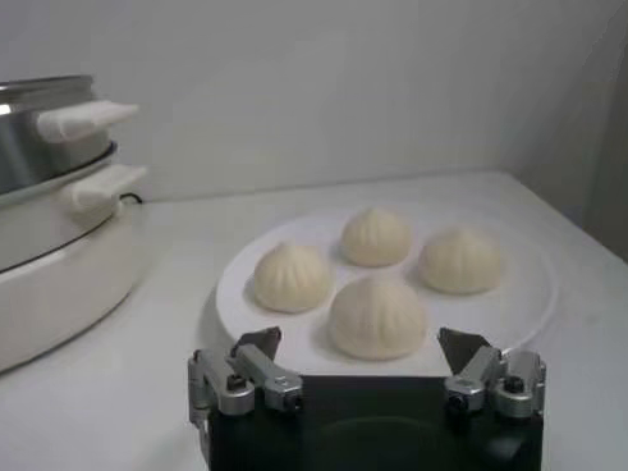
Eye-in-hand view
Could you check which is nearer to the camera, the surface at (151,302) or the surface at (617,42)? The surface at (151,302).
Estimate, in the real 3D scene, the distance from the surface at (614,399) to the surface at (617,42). Approx. 0.57 m.
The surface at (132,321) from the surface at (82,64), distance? Approx. 0.45 m.
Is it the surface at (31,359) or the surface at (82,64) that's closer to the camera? The surface at (31,359).
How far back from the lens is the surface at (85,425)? Approx. 0.32 m.
